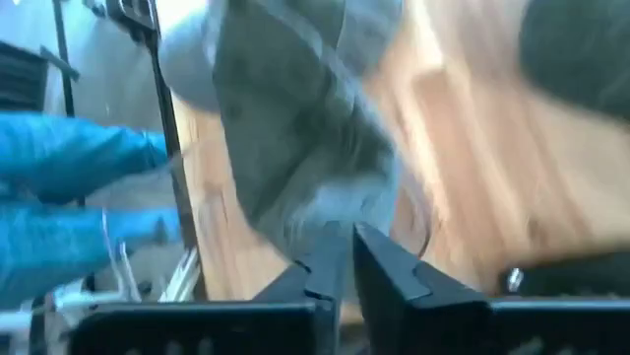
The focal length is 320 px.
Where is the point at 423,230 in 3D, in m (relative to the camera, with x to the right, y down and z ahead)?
(0.092, 0.046, 0.283)

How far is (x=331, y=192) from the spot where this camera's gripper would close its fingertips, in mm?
64

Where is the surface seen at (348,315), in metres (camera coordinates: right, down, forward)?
(0.027, 0.131, 0.303)

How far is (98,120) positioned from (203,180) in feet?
5.879

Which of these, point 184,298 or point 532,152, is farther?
point 184,298

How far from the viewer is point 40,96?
6.229 feet

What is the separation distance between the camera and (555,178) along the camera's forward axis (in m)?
0.248

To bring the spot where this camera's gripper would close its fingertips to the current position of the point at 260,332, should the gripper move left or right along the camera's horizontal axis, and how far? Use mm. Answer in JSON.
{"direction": "left", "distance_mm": 17}

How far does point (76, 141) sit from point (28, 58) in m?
1.634

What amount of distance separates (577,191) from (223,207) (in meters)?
0.335

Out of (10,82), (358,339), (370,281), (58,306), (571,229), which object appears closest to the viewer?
(370,281)

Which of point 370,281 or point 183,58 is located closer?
point 370,281

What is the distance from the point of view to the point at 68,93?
6.204 feet

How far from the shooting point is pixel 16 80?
70.27 inches

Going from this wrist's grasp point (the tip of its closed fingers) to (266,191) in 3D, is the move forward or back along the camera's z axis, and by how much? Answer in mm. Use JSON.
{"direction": "forward", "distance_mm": 83}

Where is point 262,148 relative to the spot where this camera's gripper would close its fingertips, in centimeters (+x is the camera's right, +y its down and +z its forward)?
(-4.6, -3.6, 8.1)

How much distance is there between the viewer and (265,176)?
191 millimetres

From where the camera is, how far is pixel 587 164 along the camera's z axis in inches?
9.51

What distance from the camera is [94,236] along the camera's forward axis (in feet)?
2.543

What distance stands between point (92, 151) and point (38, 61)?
64.92 inches

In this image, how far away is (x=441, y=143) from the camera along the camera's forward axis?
28.3 cm

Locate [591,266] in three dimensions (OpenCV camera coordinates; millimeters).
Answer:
(198, 65, 231)

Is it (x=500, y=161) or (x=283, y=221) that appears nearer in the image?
(x=283, y=221)

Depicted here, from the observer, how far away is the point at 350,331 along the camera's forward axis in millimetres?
300

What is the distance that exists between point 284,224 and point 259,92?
0.254 feet

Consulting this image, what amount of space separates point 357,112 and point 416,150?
0.457 ft

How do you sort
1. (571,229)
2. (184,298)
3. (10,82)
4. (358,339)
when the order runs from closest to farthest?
(571,229) → (358,339) → (184,298) → (10,82)
